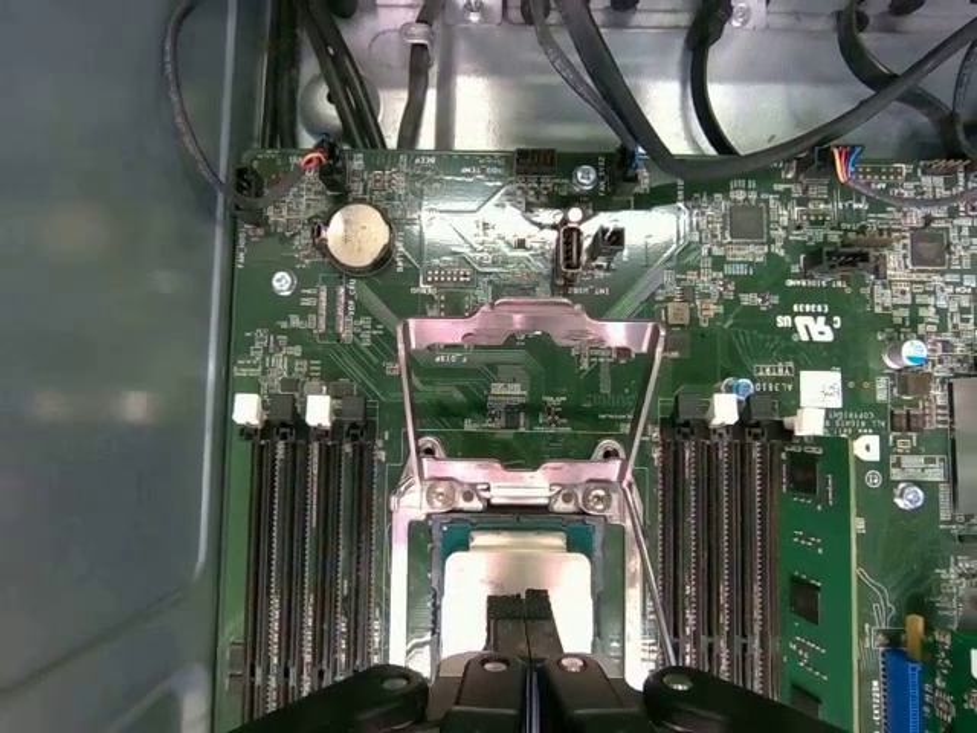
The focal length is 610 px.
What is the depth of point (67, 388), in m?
0.119
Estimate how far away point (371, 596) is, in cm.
18.1
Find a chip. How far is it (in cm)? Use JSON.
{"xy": [927, 243], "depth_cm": 19.0}
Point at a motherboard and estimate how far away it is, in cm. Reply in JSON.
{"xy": [574, 362], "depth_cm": 18.8}
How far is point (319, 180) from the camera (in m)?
0.193
